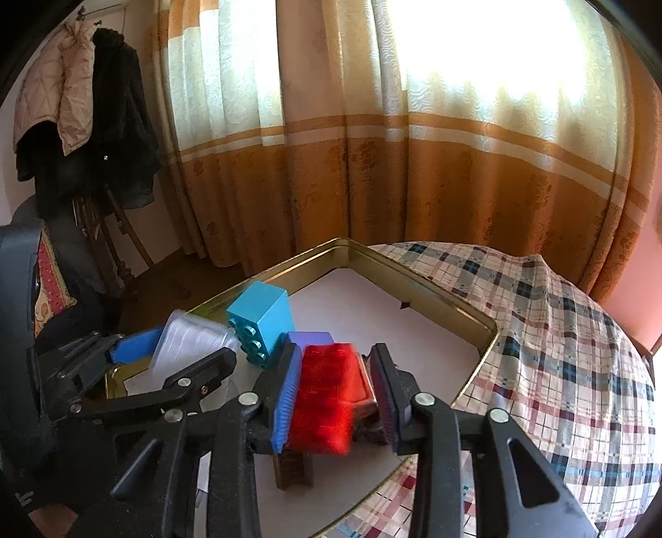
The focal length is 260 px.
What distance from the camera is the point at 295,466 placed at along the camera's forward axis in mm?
127

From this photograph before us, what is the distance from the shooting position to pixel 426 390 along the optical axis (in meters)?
0.180

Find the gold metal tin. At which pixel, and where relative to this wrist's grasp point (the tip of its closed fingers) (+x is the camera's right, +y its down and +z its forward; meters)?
(476,319), offset (0.119, -0.008, 0.061)

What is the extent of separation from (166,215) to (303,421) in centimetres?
175.5

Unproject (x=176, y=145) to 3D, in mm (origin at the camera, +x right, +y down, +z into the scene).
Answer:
(-834, -738, 1005)

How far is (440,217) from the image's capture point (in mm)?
592

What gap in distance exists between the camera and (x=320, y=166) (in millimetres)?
612

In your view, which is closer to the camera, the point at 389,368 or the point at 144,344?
the point at 389,368

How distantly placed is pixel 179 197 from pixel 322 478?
1.522m

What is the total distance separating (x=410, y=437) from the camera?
6.3 centimetres

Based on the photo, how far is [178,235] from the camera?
1.471 m

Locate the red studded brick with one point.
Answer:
(327,393)

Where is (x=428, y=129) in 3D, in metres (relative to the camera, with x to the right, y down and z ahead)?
(0.208, -0.346, 0.459)

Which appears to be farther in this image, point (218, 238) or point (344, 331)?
point (218, 238)

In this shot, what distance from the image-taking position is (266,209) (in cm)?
95.4

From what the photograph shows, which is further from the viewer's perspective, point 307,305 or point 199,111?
point 199,111

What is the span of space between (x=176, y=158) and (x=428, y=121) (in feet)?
4.150

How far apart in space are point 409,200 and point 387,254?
31.8 cm

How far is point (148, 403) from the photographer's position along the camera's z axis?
78 mm
